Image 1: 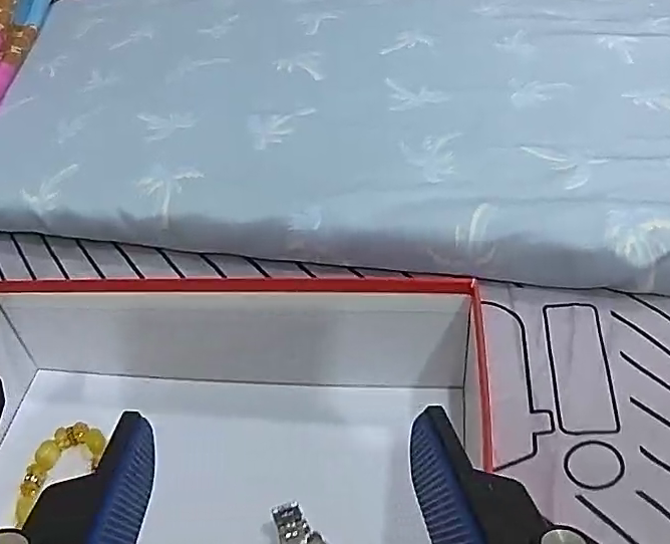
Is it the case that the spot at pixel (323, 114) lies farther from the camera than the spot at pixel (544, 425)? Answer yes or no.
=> Yes.
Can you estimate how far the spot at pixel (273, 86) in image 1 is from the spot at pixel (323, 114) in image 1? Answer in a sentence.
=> Between the spot at pixel (323, 114) in image 1 and the spot at pixel (273, 86) in image 1, the distance is 0.060m.
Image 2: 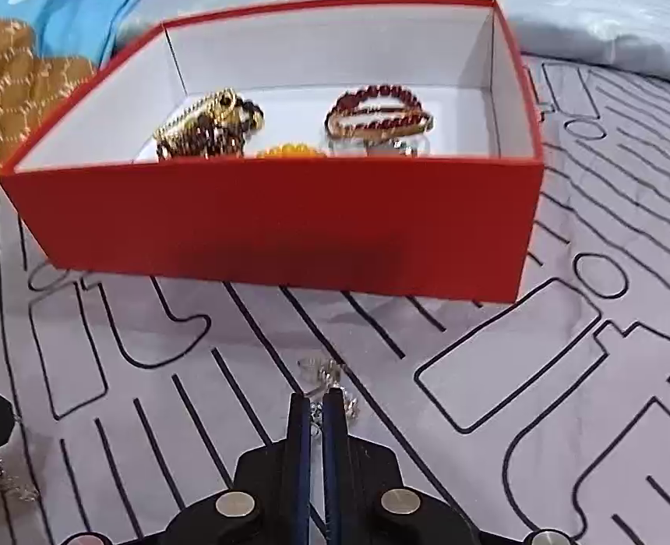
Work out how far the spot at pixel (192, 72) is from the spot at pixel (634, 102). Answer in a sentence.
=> The spot at pixel (634, 102) lies at a distance from the spot at pixel (192, 72) of about 0.314m.
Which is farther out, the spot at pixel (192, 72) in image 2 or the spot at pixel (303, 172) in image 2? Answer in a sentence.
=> Given the spot at pixel (192, 72) in image 2 and the spot at pixel (303, 172) in image 2, the farther one from the lens is the spot at pixel (192, 72) in image 2.
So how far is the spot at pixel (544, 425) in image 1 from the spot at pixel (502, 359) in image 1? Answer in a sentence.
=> The vector from the spot at pixel (544, 425) in image 1 to the spot at pixel (502, 359) in image 1 has a length of 0.041m.
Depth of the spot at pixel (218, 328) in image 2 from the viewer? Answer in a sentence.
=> The distance from the camera to the spot at pixel (218, 328) in image 2 comes out to 0.189m.
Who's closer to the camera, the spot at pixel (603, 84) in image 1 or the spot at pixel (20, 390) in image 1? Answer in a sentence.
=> Of the two, the spot at pixel (603, 84) in image 1 and the spot at pixel (20, 390) in image 1, the one nearest the camera is the spot at pixel (20, 390) in image 1.
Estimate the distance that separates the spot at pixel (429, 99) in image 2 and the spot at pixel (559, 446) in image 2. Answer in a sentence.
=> Going straight from the spot at pixel (429, 99) in image 2 to the spot at pixel (559, 446) in image 2 covers 0.223m.
